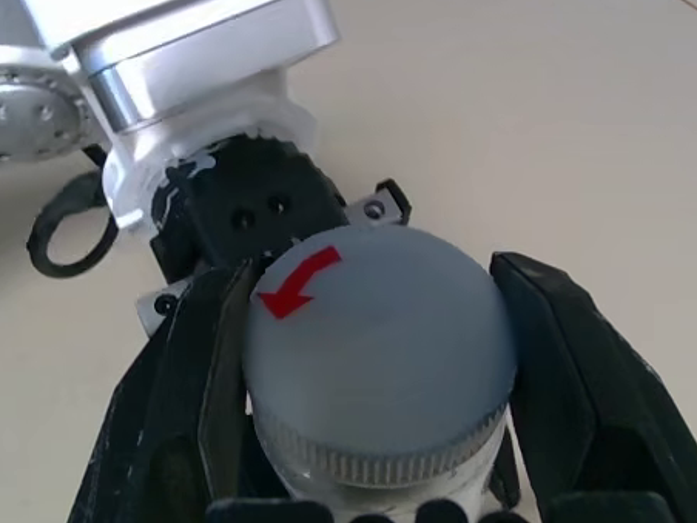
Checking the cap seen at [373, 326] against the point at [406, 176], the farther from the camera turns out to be the point at [406, 176].
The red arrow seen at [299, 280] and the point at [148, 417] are 50 mm apart.
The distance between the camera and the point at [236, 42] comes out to 116 mm.
